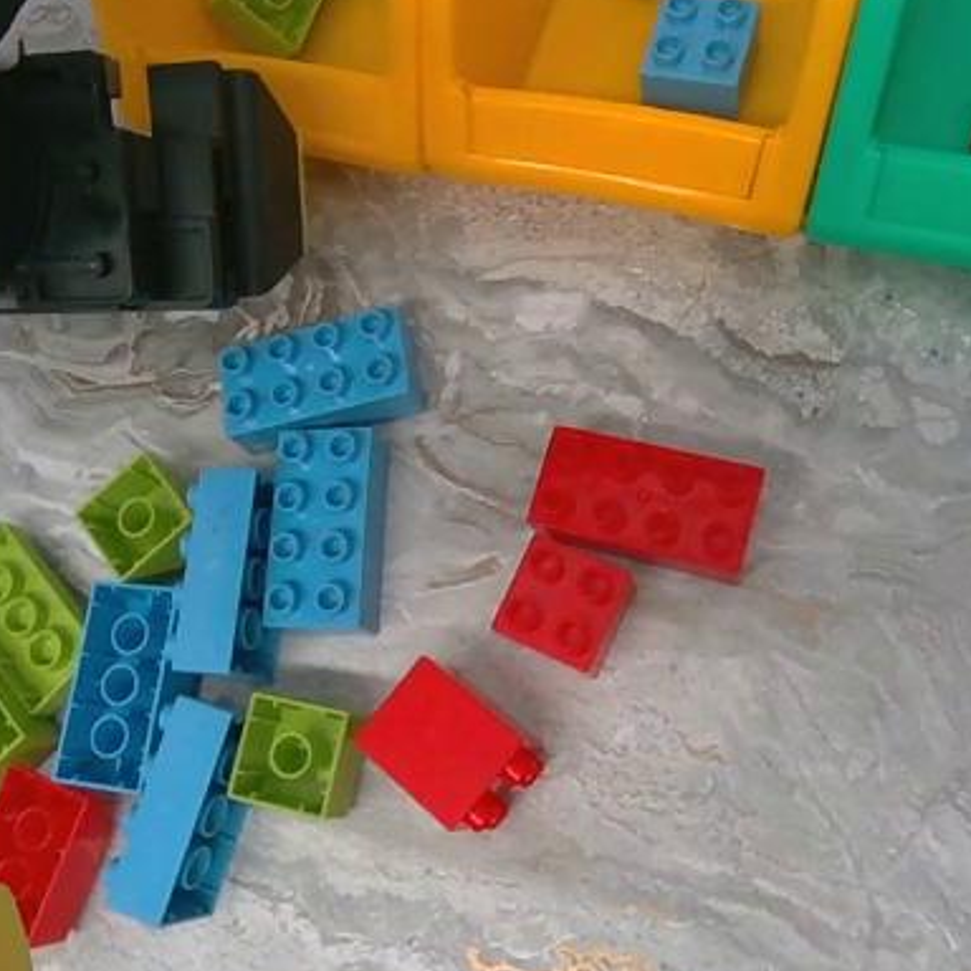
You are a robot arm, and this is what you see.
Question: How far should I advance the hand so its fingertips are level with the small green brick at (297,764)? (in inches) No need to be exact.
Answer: 7

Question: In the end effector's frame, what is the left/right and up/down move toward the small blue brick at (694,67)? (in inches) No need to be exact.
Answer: 2 right, 3 up

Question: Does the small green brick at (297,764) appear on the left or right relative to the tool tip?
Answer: left

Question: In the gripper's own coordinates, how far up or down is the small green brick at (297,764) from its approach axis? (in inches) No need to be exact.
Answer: 4 down

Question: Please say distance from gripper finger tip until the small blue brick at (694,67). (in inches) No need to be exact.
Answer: 12

